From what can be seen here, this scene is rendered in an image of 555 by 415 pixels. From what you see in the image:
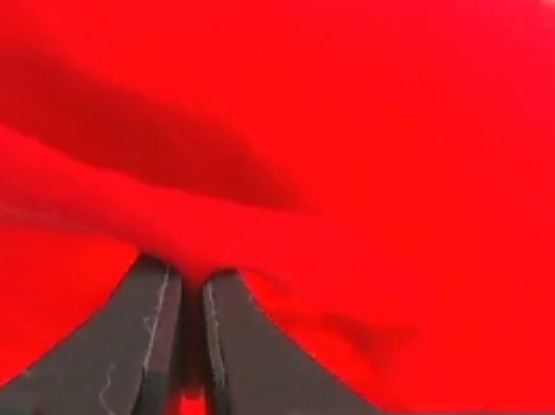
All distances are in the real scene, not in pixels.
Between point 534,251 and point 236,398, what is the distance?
190 mm

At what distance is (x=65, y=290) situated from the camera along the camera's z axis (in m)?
0.218

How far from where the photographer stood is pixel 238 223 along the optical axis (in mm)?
219

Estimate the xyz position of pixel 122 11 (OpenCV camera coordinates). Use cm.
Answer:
(-4.0, -5.0, 21.2)

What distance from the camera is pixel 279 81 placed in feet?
0.748

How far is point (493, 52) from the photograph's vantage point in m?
0.240

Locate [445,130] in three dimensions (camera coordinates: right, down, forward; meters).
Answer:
(0.047, -0.022, 0.242)

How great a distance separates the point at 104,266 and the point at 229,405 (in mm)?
145

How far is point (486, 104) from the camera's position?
0.797ft

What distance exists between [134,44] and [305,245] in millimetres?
70

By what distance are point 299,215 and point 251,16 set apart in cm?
5.5

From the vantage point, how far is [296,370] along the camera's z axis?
0.090 m

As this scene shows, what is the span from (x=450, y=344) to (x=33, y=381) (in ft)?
0.603

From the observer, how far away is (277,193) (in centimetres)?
23.3

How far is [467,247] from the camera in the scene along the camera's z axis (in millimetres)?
250

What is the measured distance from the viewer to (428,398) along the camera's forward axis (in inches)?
9.79

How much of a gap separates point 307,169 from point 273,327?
0.439 feet

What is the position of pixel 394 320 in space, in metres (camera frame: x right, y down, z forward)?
(0.032, 0.031, 0.242)
